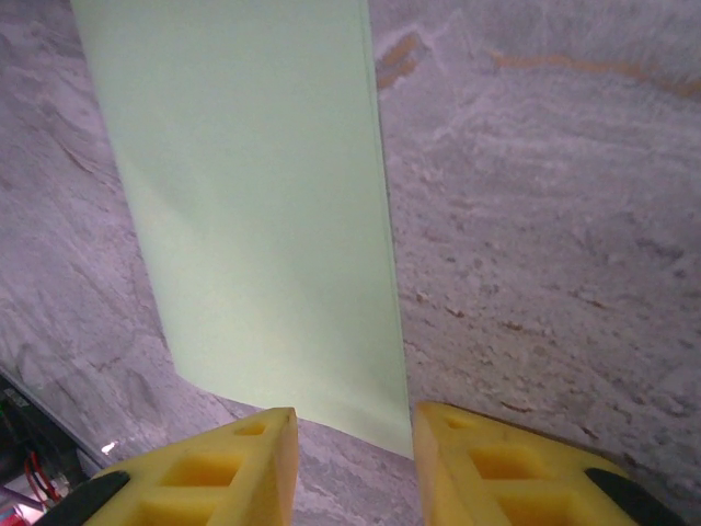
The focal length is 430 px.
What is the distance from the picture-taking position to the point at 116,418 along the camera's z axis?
0.749ft

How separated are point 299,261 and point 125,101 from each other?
0.255 ft

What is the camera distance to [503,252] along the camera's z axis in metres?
0.073

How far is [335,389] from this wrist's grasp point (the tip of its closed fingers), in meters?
0.018

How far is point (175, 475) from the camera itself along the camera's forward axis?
0.215 feet

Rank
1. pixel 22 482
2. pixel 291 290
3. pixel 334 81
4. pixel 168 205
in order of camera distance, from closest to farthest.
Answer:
pixel 334 81 < pixel 291 290 < pixel 168 205 < pixel 22 482

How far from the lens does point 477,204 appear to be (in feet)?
0.239

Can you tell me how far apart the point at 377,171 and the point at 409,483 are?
0.249 feet

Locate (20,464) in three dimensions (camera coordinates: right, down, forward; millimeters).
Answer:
(-273, 165, 349)

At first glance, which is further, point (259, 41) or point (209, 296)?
point (209, 296)

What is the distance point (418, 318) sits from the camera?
0.287 feet

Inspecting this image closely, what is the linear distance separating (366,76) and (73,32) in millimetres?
113

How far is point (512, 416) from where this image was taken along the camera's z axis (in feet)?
0.268

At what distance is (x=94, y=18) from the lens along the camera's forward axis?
12.4 centimetres

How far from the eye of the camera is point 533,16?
59 millimetres

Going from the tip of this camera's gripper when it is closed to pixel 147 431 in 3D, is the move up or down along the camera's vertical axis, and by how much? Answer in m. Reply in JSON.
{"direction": "down", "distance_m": 0.046}

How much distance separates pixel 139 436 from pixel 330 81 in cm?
20.8

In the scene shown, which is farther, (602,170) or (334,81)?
(334,81)

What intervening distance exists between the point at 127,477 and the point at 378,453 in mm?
63

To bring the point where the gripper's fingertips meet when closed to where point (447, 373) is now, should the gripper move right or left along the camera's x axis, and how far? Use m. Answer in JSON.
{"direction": "right", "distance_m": 0.018}

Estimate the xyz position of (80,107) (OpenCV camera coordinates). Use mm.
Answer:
(-94, -54, 146)

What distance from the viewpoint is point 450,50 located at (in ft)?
0.221

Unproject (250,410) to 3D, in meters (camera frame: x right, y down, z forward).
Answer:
(-0.033, 0.048, 0.140)

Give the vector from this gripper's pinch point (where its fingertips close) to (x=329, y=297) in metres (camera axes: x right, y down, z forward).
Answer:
(-0.006, -0.027, 0.008)

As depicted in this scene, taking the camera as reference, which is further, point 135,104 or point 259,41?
point 135,104

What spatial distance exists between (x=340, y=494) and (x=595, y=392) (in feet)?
0.273

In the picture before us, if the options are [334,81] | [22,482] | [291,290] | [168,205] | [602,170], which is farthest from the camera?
[22,482]
